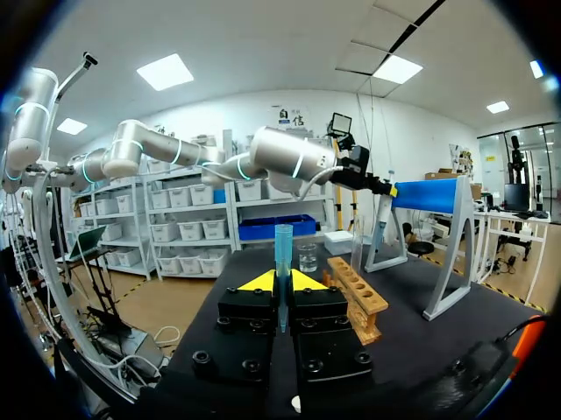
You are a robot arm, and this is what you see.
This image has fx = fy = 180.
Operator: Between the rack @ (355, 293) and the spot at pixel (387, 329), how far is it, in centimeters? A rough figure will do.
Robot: About 11 cm.
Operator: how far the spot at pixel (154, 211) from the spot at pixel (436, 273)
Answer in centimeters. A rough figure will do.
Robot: About 259 cm.
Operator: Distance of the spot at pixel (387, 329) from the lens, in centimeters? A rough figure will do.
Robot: About 24 cm.
